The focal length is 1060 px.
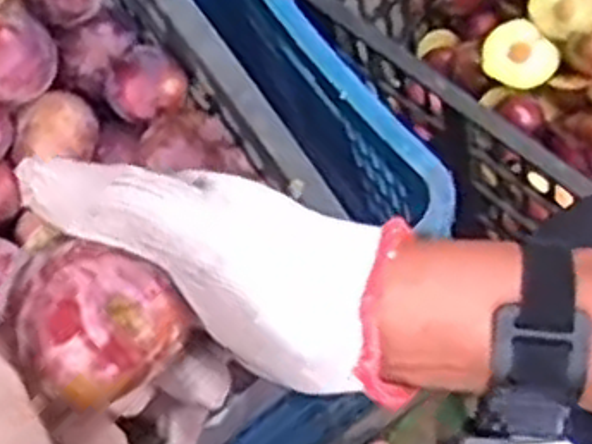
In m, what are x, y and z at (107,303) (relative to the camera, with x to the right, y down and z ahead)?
(-0.066, 0.028, 0.386)

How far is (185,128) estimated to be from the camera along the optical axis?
61.5cm

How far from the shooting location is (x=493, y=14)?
0.990m

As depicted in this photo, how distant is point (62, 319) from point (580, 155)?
0.585 meters

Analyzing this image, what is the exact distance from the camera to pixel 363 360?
0.389 metres

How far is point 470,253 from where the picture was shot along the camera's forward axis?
0.408 m

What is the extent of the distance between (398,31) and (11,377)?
67.8cm

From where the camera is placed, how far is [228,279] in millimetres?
382

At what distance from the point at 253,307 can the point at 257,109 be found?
21.2cm

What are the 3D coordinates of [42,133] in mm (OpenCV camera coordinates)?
(-148, -53, 638)

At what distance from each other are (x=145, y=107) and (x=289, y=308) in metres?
0.293

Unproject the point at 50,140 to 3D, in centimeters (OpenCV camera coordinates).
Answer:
(-14.3, -4.9, 63.9)

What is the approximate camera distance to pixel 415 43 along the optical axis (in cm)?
99.8

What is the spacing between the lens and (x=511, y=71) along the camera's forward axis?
90.4cm

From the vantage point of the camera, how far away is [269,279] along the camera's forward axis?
0.382 m

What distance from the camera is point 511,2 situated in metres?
0.982
